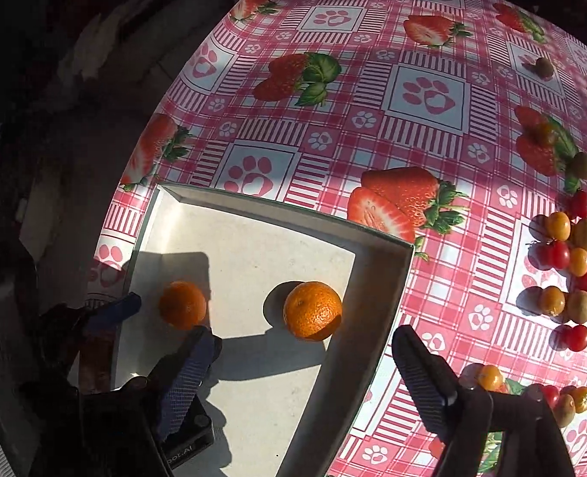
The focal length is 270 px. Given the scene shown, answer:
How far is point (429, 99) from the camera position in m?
0.19

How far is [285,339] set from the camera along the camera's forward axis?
0.599ft

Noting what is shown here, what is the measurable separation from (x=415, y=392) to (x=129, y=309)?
0.20 meters

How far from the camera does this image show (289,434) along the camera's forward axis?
164 millimetres

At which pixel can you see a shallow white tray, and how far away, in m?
[283, 212], 0.182 m

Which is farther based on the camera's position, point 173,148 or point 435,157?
point 173,148

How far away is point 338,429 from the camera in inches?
5.86

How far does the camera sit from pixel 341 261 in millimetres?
184

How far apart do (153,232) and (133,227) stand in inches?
1.64

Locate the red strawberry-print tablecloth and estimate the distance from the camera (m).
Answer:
[429,94], 0.190 m

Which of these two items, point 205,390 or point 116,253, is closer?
point 205,390

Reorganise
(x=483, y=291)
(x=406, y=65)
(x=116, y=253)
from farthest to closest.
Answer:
1. (x=116, y=253)
2. (x=406, y=65)
3. (x=483, y=291)

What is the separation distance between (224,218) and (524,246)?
0.24m

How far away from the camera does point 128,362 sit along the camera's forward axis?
0.21 metres

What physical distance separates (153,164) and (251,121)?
0.11 metres

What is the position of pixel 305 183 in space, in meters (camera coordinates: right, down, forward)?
(0.009, -0.044, 0.208)

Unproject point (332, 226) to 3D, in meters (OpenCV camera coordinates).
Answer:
(0.025, -0.008, 0.170)

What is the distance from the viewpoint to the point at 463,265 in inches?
6.20

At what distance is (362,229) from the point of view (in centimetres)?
15.3
